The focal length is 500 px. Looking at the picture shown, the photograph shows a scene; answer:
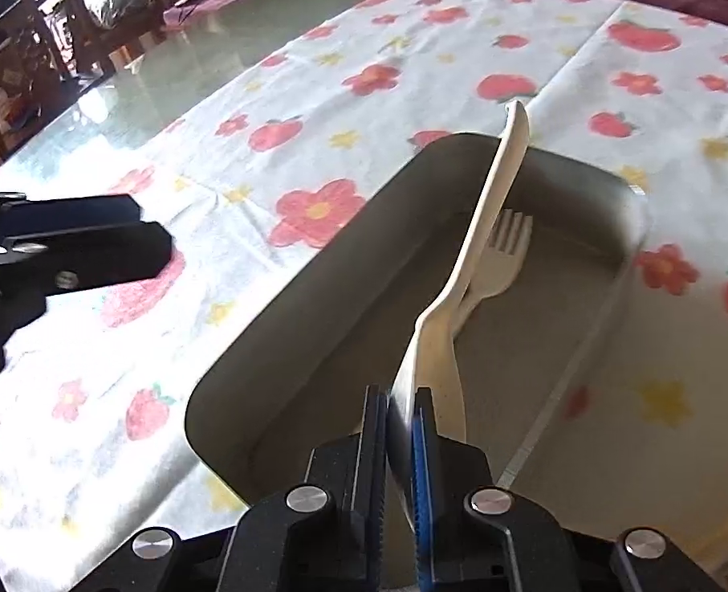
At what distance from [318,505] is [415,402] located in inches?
1.58

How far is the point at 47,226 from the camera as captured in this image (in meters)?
0.131

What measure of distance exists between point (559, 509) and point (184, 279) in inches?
10.22

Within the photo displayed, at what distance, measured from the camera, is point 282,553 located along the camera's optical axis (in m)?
0.068

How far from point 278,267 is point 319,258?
86mm

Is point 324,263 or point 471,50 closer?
point 324,263

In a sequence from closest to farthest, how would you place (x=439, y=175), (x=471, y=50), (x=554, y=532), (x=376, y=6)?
(x=554, y=532)
(x=439, y=175)
(x=471, y=50)
(x=376, y=6)

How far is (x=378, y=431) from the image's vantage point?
10.5cm

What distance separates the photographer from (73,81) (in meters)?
1.056

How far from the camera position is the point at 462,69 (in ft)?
1.346

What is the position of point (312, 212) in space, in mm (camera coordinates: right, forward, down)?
(-34, 325, -55)

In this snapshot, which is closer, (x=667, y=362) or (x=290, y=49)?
(x=667, y=362)

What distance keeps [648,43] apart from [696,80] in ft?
0.270

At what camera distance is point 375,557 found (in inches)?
2.93

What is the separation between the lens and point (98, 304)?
32.3 cm

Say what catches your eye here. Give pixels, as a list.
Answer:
- spoon (464, 271)

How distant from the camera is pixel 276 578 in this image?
6.3 centimetres

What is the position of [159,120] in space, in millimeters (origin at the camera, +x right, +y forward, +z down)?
(-234, 501, -196)
